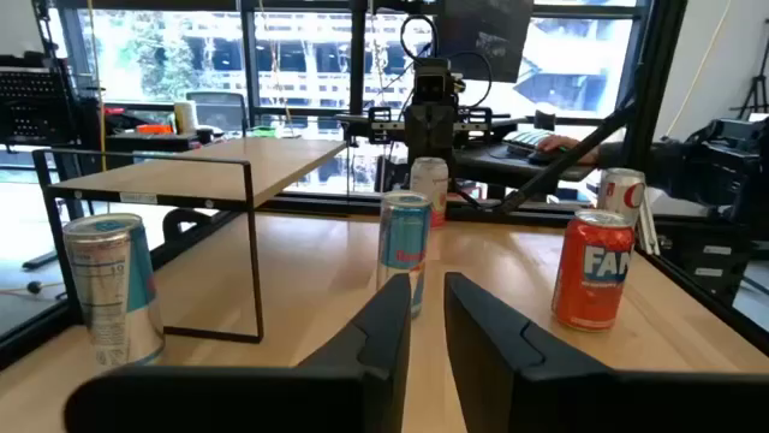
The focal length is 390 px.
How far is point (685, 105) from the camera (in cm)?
260.5
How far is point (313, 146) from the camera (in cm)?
65.0
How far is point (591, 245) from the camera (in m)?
0.38
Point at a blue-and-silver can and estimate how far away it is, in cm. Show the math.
Position in the image: (404, 220)
Edges: (378, 251), (424, 255)
Span in pixels = √((424 - 378)² + (255 - 251)²) = 46 px
Actual span ≈ 4.7 cm
Depth = focal length × actual span / span in pixels = 390 × 4.7 / 46 = 39.8 cm
